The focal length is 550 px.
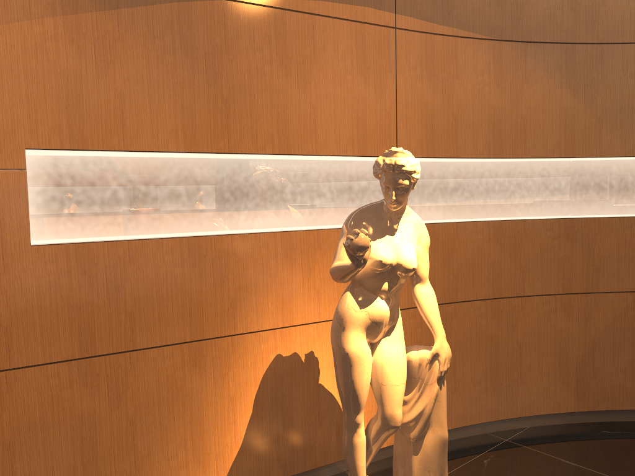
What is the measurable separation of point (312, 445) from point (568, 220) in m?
2.23

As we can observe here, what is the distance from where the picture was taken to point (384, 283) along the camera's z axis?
2.48 metres

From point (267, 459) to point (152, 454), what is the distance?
63 cm

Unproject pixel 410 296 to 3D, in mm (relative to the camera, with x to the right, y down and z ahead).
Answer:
(571, 359, 3367)

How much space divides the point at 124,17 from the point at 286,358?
1843 millimetres

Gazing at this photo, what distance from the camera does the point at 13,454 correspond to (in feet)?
7.63

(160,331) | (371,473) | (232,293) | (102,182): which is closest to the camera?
(102,182)

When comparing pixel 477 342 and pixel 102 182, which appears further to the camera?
pixel 477 342

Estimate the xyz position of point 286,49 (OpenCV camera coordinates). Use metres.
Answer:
(-0.16, -0.98, 2.86)

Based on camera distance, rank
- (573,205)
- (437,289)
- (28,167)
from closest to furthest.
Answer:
(28,167) < (437,289) < (573,205)

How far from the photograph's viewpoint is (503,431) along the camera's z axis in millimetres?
3766

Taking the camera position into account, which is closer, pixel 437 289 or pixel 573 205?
pixel 437 289

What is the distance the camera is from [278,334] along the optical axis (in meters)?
2.93

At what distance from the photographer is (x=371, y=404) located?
327cm

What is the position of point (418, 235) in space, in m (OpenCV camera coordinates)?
(0.47, -0.01, 2.54)

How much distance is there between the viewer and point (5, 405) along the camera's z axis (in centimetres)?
230

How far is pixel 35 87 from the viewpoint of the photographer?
2.29 m

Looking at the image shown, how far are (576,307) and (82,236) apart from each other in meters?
3.14

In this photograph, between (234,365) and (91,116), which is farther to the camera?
(234,365)

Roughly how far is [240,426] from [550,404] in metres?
2.21

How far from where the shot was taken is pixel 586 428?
3.78 m

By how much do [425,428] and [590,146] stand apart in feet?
7.52

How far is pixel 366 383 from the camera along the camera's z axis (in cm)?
252
